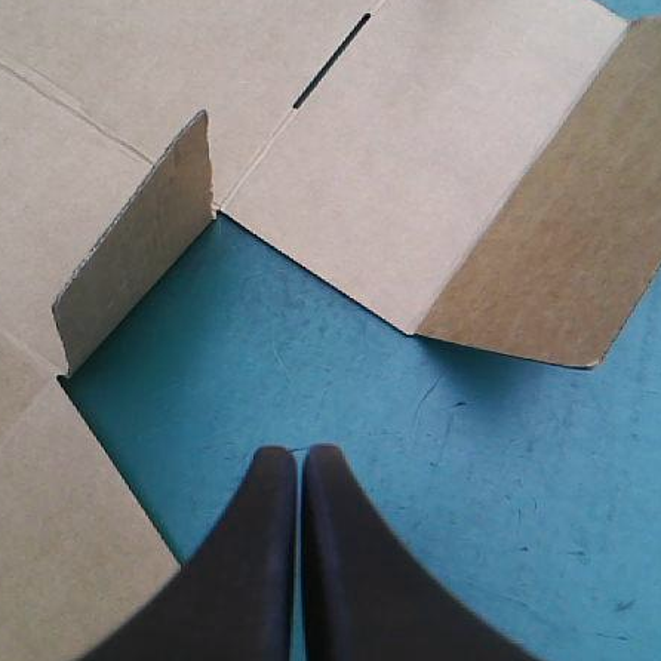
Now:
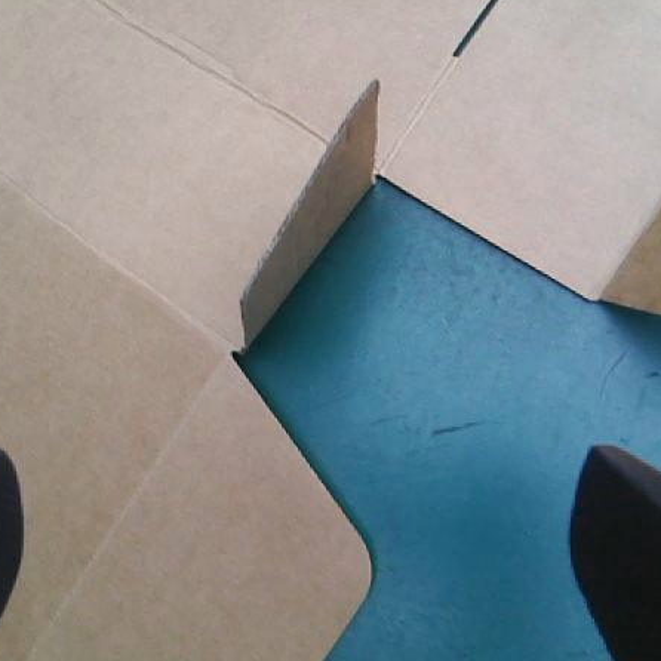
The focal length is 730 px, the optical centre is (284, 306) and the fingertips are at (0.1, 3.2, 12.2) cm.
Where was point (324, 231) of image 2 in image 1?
[159, 258]
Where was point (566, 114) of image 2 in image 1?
[392, 167]
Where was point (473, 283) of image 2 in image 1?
[303, 316]
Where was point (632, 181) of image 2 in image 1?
[445, 228]
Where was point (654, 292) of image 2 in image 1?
[459, 326]
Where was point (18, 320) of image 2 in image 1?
out of view
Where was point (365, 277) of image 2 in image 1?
[201, 308]
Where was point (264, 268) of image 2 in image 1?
[80, 278]
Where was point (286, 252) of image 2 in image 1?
[110, 269]
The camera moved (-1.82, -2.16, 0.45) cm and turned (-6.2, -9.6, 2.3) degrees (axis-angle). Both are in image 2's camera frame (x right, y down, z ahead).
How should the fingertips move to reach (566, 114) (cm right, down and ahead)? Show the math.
Match in image 1: (392, 167)
Lens distortion: small
Corrected for the turn = (392, 167) rotated by (6.2, 9.6, -2.3) degrees = (519, 68)
Shift in x = 519 - 566 = -47 px
Pixels from centre = 519 - 284 = 235 px
Depth = (focal length * move right - pixels from centre * move ahead) / shift = (730 * (-1.82) - 235 * 0.45) / (-47) = (-1328.6 - 105.75) / (-47) = -1434.35 / (-47) = 30.5 cm
Right of the camera: about 11.7 cm
Down from the camera: about -7.9 cm
From the fingertips = (right, down, depth) - fingertips = (11.7, -7.9, 30.5) - (0.1, 3.2, 12.2) = (11.6, -11.1, 18.3) cm
Is that point where the fingertips would close? no
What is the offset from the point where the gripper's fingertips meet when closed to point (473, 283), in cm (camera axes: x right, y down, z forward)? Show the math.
Match in image 1: (303, 316)
Lens distortion: small
Corrected for the turn = (303, 316) rotated by (6.2, 9.6, -2.3) degrees = (426, 233)
Shift in y = 233 - 283 = -50 px
Pixels from centre = 233 - 306 = -73 px
Depth = (focal length * move down - pixels from centre * move ahead) / shift = (730 * (-2.16) - (-73) * 0.45) / (-50) = (-1576.8 - (-32.85)) / (-50) = -1543.95 / (-50) = 30.9 cm
Right of the camera = (x - centre x) * depth / focal length = (473 - 284) * 30.9 / 730 = 8.0 cm
Down from the camera = (y - centre y) * depth / focal length = (283 - 306) * 30.9 / 730 = -1.0 cm
From the fingertips = (right, down, depth) - fingertips = (8.0, -1.0, 30.9) - (0.1, 3.2, 12.2) = (7.9, -4.2, 18.7) cm
Is that point where the fingertips would close? no
